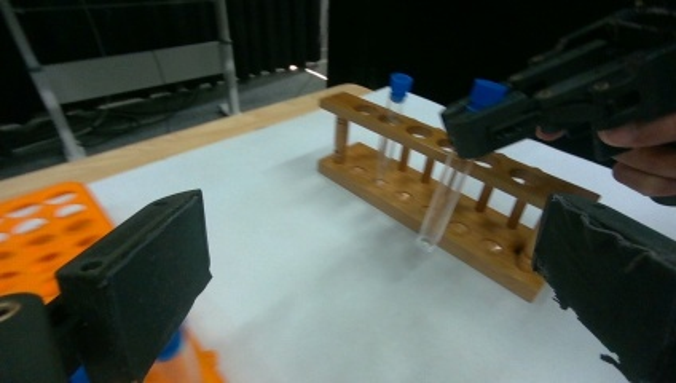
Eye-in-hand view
Question: With the gripper camera fixed, should the blue cap at column 488, row 91 be shifted right or left to centre it horizontally?
Answer: left

Question: Hey, how would you shift the blue cap at column 488, row 91 so it ends up where the test tube at column 400, row 80 is? Use the camera's left/right, up/down and forward/back. Use centimetres.
Answer: left 2.7 cm, up 3.8 cm, forward 10.1 cm

Question: Is the width of the blue cap at column 488, row 91 greater than 3 cm? (yes/no)
Answer: no

